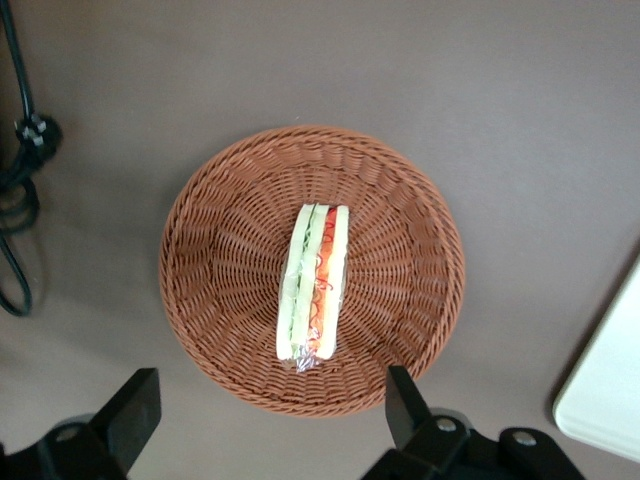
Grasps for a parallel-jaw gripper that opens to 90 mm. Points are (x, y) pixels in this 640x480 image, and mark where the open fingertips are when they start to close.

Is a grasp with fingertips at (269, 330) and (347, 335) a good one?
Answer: Yes

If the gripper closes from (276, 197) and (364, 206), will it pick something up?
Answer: No

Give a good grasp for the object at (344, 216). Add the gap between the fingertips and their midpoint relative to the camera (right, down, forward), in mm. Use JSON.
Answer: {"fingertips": [[264, 322], [355, 312]], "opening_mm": 78, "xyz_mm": [-11, 61, 329]}

